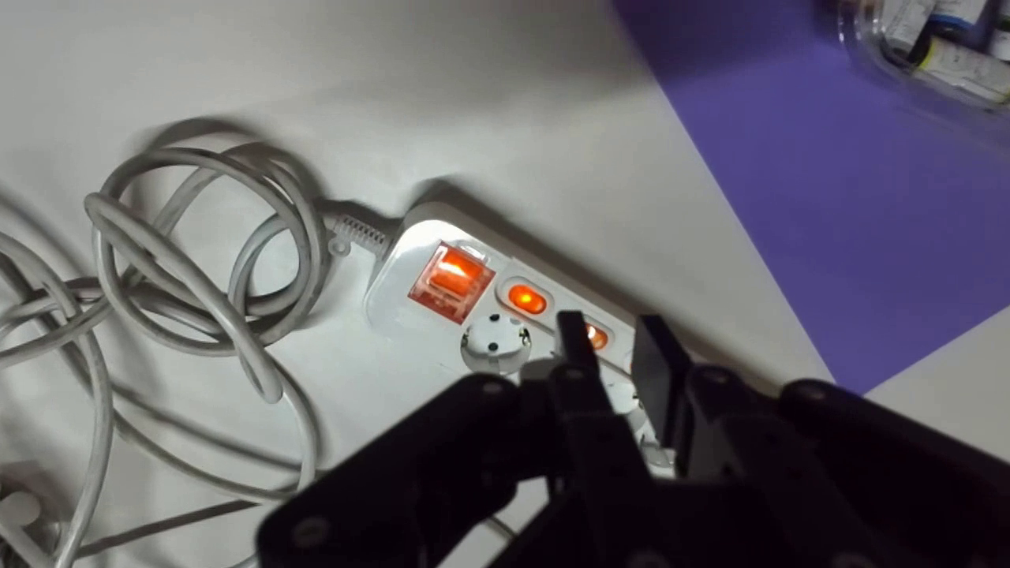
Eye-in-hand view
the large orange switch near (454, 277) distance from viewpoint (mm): 293
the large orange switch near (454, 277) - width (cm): 3.2
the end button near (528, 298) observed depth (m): 0.303
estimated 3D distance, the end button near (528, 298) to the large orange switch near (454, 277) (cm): 4.1
